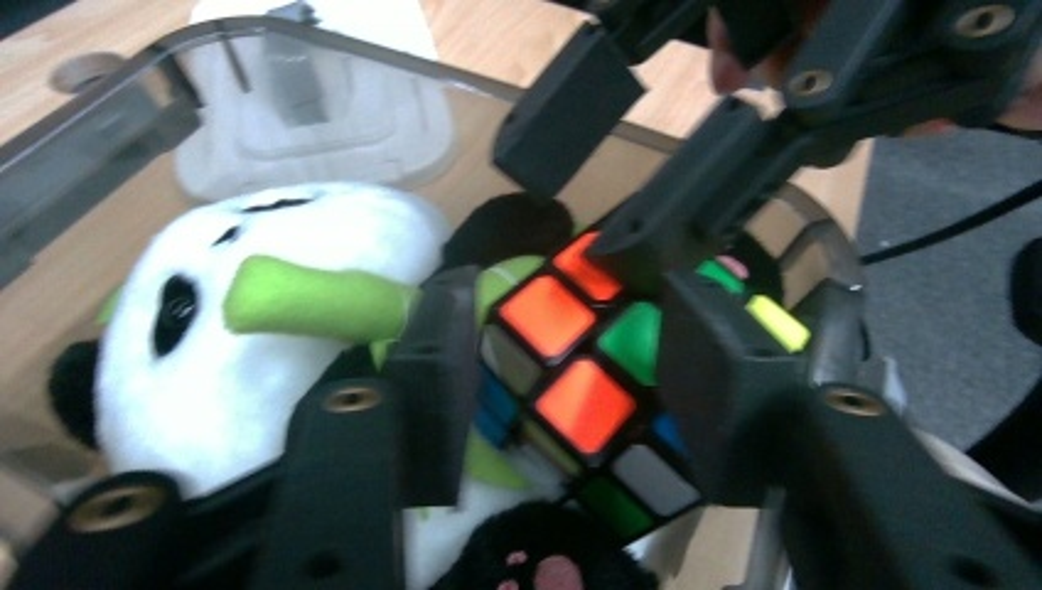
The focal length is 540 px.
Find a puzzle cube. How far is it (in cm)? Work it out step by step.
Position in the image: (591, 394)
Edge pixels: (509, 294), (684, 513)
Size in pixels = √((684 − 509)² + (513 − 294)²) = 280 px
Physical size ≈ 5.4 cm
Depth = focal length × physical size / size in pixels = 540 × 5.4 / 280 = 10.4 cm
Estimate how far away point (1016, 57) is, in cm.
7.8
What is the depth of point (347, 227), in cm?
17.9
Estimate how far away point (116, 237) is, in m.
0.189
